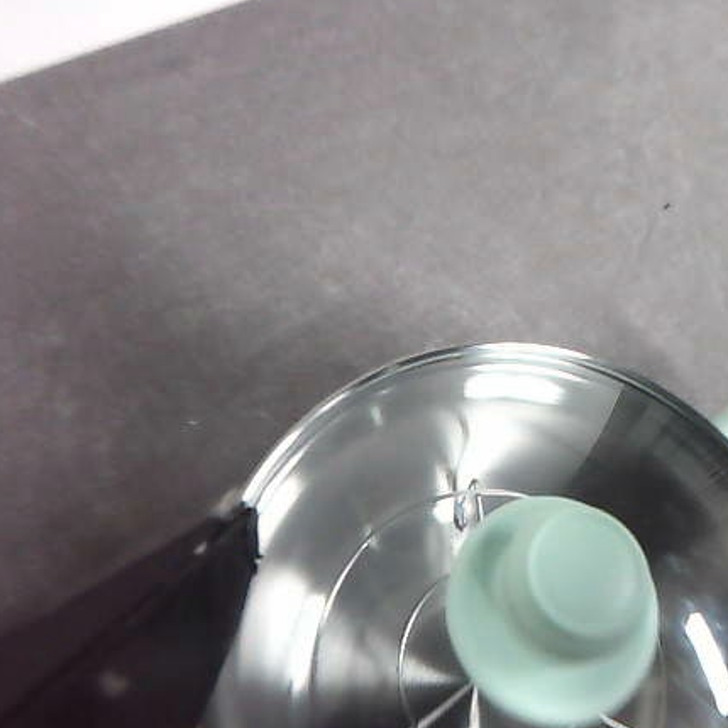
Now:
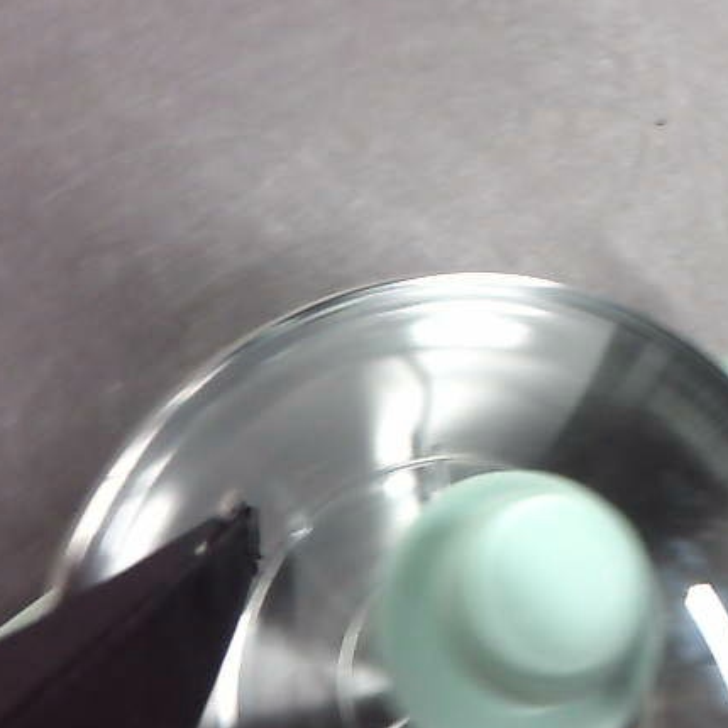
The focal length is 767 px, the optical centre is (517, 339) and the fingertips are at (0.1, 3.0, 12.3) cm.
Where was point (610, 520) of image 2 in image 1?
[625, 533]
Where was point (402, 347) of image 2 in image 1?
[458, 400]
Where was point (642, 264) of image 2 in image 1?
[648, 330]
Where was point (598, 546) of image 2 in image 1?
[619, 549]
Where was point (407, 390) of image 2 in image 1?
[456, 434]
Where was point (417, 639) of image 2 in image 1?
[483, 613]
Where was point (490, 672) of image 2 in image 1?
[538, 636]
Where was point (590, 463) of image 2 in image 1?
[603, 495]
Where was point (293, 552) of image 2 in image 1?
[362, 559]
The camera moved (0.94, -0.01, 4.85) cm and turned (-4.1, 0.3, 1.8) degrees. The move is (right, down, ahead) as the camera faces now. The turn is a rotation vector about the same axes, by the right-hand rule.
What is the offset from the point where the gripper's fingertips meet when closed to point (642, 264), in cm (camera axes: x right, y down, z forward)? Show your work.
Same point in image 1: (648, 330)
Lens distortion: small
Without the rotation = (648, 330) rotated by (4.1, -0.3, -1.8) degrees = (643, 271)
Parallax in y = 271 - 264 = 7 px, too small to triangulate
Depth by eye ≈ 37.7 cm
Right of the camera = (x - centre x) * depth / focal length = (642 - 517) * 37.7 / 767 = 6.1 cm
Down from the camera = (y - centre y) * depth / focal length = (264 - 339) * 37.7 / 767 = -3.7 cm
From the fingertips = (right, down, depth) - fingertips = (6.1, -3.7, 37.7) - (0.1, 3.0, 12.3) = (6.0, -6.7, 25.4) cm
If I closed now, would that point be between the fingertips? no
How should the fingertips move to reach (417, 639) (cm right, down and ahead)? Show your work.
Same point in image 1: (483, 613)
Lens distortion: small
Without the rotation = (483, 613) rotated by (4.1, -0.3, -1.8) degrees = (487, 554)
Parallax in y = 554 - 639 = -85 px
Pixels from centre = 554 - 339 = 215 px
Depth = (focal length * move down - pixels from centre * move ahead) / parallax = (767 * (-0.01) - 215 * 4.85) / (-85) = (-7.67 - 1042.75) / (-85) = -1050.42 / (-85) = 12.4 cm
Right of the camera = (x - centre x) * depth / focal length = (417 - 517) * 12.4 / 767 = -1.6 cm
Down from the camera = (y - centre y) * depth / focal length = (639 - 339) * 12.4 / 767 = 4.9 cm
From the fingertips = (right, down, depth) - fingertips = (-1.6, 4.9, 12.4) - (0.1, 3.0, 12.3) = (-1.7, 1.9, 0.1) cm
If I closed now, would that point be between the fingertips? maybe
